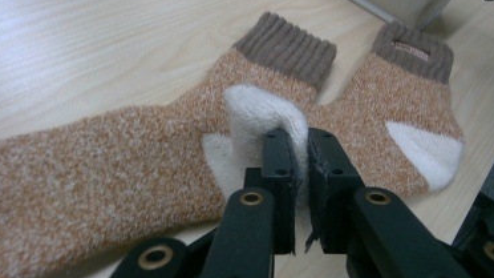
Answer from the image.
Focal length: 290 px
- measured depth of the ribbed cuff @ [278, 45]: 10.0 in
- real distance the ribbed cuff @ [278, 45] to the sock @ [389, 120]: 4.5 in
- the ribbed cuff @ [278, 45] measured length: 3.1 in
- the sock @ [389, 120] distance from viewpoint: 8.9 in
